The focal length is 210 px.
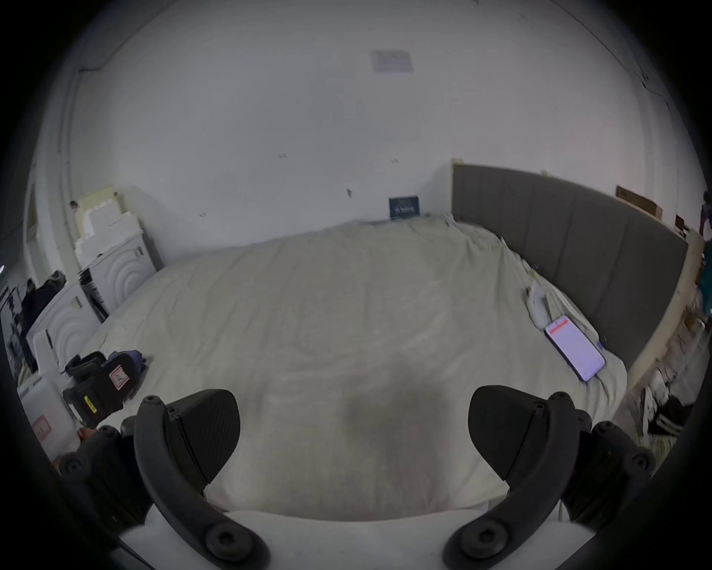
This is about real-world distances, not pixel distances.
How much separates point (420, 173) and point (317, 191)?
23.32 inches

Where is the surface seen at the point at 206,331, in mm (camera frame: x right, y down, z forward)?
(-421, 130, 486)

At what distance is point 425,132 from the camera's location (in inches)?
36.49

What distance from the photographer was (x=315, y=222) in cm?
119.2

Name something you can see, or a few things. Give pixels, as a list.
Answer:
- phone [575, 346]

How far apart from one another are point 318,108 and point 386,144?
426 mm

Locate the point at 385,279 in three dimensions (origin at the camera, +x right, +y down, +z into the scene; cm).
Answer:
(8.0, -1.8, 58.6)

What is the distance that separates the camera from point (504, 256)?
1.826ft

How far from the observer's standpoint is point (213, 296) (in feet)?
2.096

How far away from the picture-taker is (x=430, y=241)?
0.745 metres

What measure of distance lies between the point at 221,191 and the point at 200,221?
28.3 centimetres

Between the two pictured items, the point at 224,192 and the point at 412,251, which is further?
the point at 224,192

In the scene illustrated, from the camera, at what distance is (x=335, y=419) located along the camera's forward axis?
0.290m

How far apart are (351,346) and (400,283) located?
23.2 centimetres

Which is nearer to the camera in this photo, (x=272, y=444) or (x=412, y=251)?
(x=272, y=444)

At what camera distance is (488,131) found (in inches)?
34.94

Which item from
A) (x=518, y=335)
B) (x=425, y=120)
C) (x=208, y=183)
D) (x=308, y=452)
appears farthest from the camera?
(x=208, y=183)

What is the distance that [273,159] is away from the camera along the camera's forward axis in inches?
38.72
